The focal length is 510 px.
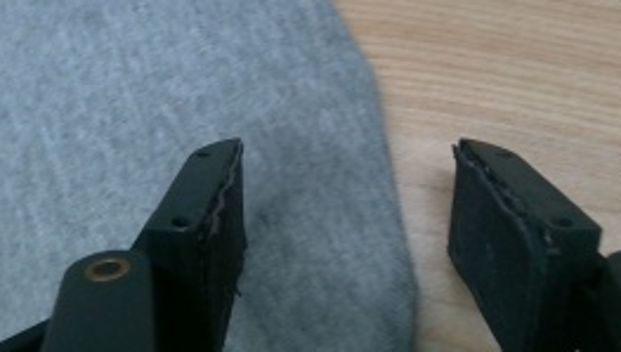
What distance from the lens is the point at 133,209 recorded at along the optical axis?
0.380 feet

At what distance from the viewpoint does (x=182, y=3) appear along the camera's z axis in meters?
0.129

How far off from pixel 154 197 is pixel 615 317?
0.297 feet

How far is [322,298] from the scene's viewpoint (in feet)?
0.348

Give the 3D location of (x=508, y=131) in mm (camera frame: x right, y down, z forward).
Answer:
(46, -10, 118)

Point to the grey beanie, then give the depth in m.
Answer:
[46, 100], 0.125 m

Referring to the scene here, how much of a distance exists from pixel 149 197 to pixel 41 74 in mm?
45

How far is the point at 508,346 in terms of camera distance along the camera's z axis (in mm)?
78

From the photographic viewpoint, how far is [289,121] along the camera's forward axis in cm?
11.8

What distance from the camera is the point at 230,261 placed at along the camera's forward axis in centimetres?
8.4

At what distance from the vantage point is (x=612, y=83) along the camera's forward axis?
11.9cm

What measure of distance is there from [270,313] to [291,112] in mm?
45

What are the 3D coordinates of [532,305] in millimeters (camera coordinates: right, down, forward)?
(30, 18, 71)

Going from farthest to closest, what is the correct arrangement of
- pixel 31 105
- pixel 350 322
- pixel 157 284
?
pixel 31 105 → pixel 350 322 → pixel 157 284

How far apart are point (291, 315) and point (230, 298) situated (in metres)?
0.025

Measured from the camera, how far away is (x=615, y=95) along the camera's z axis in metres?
0.118

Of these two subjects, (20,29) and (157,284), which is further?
(20,29)
